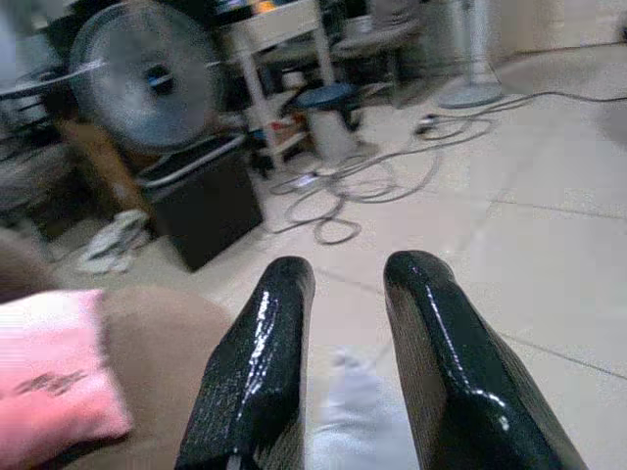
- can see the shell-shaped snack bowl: No
- camera-nearest of the spot at 123,313 and the big fan: The spot at 123,313
